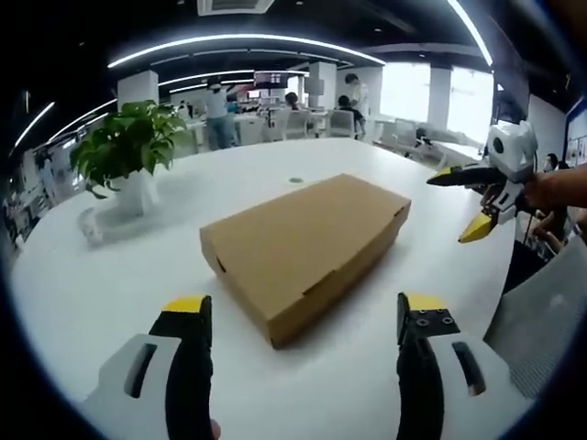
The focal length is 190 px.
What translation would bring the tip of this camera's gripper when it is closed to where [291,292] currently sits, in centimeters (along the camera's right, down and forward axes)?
(-0.6, 1.8, 3.2)

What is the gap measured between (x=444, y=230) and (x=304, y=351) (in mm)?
408

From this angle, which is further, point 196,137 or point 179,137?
point 196,137

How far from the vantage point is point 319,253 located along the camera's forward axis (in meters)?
0.199

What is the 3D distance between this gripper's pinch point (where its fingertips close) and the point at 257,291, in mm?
51

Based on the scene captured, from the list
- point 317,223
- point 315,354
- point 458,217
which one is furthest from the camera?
point 458,217

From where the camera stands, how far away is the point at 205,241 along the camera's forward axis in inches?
8.35

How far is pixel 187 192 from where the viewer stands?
20.29 inches

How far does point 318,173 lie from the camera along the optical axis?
63.7cm

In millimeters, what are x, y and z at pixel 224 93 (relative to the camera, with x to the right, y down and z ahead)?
(-1082, -1675, 2199)

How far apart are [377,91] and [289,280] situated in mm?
6503

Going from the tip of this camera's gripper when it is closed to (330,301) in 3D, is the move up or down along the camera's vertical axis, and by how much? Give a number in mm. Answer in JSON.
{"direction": "down", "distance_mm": 58}

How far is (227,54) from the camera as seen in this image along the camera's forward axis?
3.837 m

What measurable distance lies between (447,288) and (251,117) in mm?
3338

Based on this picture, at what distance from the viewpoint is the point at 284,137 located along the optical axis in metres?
2.809

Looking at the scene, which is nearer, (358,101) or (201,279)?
(201,279)

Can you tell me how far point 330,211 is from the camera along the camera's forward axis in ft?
0.874

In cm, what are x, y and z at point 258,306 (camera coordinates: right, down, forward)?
(-3.5, 7.7, 14.3)

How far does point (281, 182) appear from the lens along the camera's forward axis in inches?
22.43

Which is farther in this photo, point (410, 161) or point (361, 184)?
point (410, 161)

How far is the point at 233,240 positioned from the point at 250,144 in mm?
3215

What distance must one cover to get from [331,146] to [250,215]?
2.854ft

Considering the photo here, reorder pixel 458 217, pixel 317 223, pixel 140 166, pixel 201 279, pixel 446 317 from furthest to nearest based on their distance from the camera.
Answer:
pixel 458 217, pixel 140 166, pixel 201 279, pixel 317 223, pixel 446 317

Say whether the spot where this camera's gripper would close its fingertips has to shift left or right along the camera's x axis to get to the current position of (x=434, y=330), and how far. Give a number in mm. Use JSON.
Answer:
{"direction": "right", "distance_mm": 61}

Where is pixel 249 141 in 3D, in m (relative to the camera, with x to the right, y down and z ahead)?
(-0.871, -1.200, 3.063)

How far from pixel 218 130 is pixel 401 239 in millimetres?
2767

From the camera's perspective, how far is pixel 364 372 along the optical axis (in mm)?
154
